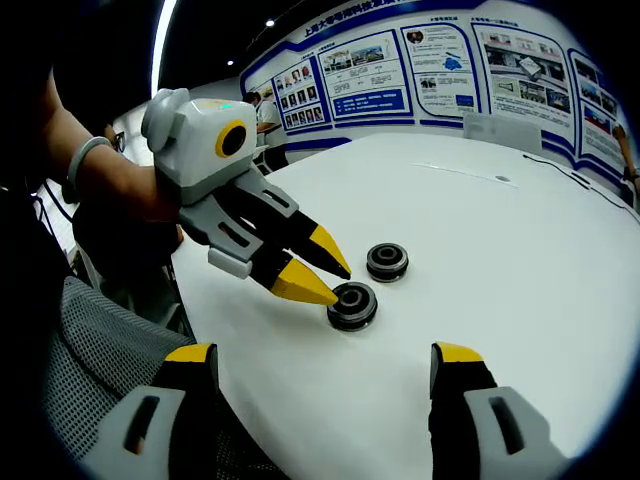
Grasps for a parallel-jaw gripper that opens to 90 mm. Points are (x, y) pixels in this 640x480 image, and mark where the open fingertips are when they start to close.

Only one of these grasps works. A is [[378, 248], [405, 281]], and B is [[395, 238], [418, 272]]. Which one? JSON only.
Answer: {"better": "A", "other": "slips"}

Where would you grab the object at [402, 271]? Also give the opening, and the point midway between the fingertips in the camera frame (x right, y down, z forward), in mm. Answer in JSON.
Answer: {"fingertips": [[357, 266], [418, 264]], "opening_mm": 65, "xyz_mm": [68, 19, 215]}

